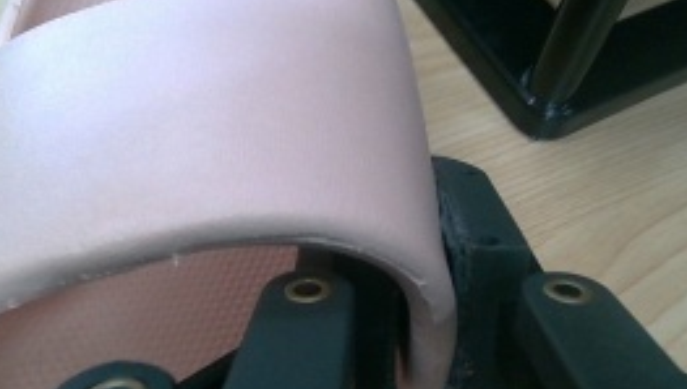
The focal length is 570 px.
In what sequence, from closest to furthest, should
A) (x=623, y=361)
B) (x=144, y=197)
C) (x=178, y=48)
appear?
(x=623, y=361) < (x=144, y=197) < (x=178, y=48)

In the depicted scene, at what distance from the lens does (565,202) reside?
180 millimetres

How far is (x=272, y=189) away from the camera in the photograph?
8.0 cm

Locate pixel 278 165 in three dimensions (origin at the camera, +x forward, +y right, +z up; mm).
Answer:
(83, -9, 4)

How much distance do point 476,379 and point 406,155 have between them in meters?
0.037

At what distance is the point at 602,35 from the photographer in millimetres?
161

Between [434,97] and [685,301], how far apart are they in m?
0.103

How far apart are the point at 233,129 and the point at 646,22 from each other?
182mm

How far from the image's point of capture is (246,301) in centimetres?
14.4

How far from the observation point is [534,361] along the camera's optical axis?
7.0cm

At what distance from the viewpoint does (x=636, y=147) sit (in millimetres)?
191

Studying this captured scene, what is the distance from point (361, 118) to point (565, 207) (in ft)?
0.363

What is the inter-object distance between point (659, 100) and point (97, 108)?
18.9cm

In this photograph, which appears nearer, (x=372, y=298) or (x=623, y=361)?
(x=623, y=361)

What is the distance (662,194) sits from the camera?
18.2cm

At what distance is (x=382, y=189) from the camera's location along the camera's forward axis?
85 mm

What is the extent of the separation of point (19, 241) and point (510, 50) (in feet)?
0.537

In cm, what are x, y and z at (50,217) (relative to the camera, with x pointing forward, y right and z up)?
(8.2, -4.1, -0.3)

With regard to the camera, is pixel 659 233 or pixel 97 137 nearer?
pixel 97 137

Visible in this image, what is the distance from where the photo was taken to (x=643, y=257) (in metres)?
0.170

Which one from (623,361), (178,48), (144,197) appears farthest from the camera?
(178,48)

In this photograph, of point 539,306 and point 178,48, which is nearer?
point 539,306

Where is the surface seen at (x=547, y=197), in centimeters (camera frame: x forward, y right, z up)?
(18.1, 6.6, -0.1)
